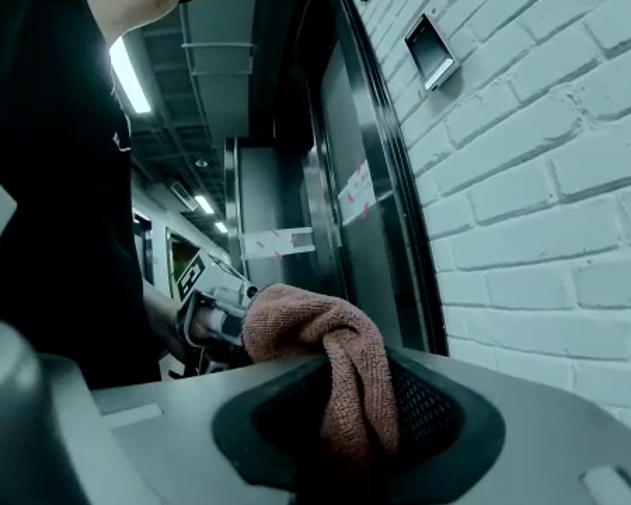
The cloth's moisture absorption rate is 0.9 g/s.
**Point (303, 306) is how far from the camera? Round it.**
~4 inches.

**Taking depth into account, what's the distance between the rust-brown terry cloth @ (299, 316) and point (302, 157)? Round it.**
~104 inches.

**Give me the depth of the rust-brown terry cloth @ (299, 316). Round it.**
~4 inches.

**Where along the depth axis is point (550, 146), counting from the camera? Round it.**
~5 inches.

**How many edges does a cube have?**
12

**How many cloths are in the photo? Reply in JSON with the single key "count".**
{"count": 1}

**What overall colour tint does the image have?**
A cool teal tint

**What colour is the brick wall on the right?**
White, tinted pale teal

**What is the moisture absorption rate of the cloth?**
0.9 g/s

